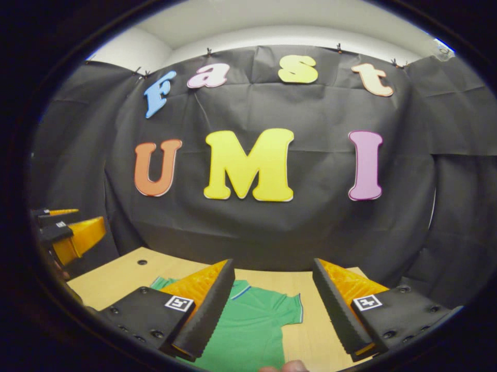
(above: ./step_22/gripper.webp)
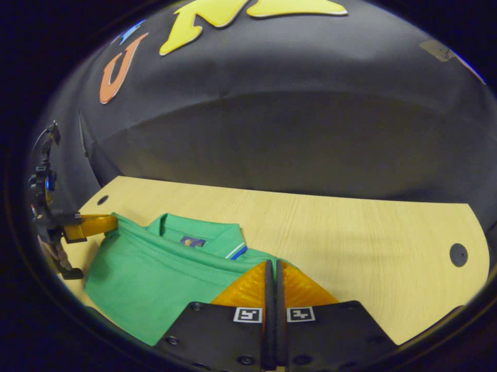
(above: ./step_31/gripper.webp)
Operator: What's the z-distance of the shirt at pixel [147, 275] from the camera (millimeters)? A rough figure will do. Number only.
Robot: 162
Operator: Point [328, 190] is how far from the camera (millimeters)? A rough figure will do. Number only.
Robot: 244
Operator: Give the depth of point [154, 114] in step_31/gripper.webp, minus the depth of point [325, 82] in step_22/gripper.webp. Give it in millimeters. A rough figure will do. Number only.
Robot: -287
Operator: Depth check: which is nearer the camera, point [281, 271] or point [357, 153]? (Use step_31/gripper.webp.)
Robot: point [281, 271]
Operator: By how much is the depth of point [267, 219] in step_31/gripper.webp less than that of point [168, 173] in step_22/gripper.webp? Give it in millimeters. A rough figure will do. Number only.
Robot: 468
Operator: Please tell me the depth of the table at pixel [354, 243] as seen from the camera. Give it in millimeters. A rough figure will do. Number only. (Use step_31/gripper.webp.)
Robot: 153
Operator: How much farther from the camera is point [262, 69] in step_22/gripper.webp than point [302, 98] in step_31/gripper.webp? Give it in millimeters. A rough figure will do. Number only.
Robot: 447
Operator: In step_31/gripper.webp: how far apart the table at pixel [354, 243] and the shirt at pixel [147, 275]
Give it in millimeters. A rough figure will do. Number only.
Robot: 273
